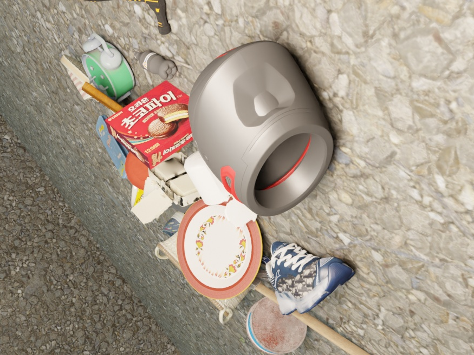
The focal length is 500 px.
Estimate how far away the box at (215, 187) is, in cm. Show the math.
Edges: (186, 159), (245, 224)
Actual span ≈ 17.7 cm
Apparent span = √((245 − 186)² + (224 − 159)²) = 88 px
Distance from the camera = focal length × actual span / apparent span = 500 × 17.7 / 88 = 100.6 cm
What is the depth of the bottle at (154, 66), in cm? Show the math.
Edges: (136, 54), (176, 73)
Actual span ≈ 8.3 cm
Apparent span = √((176 − 136)² + (73 − 54)²) = 44 px
Distance from the camera = focal length × actual span / apparent span = 500 × 8.3 / 44 = 94.3 cm
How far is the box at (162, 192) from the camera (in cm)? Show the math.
Edges: (131, 196), (200, 196)
Actual span ≈ 15.3 cm
Apparent span = 200 − 131 = 69 px
Distance from the camera = focal length × actual span / apparent span = 500 × 15.3 / 69 = 110.9 cm
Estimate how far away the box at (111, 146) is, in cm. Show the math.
Edges: (96, 123), (126, 175)
Actual span ≈ 17.1 cm
Apparent span = √((126 − 96)² + (175 − 123)²) = 60 px
Distance from the camera = focal length × actual span / apparent span = 500 × 17.1 / 60 = 142.5 cm
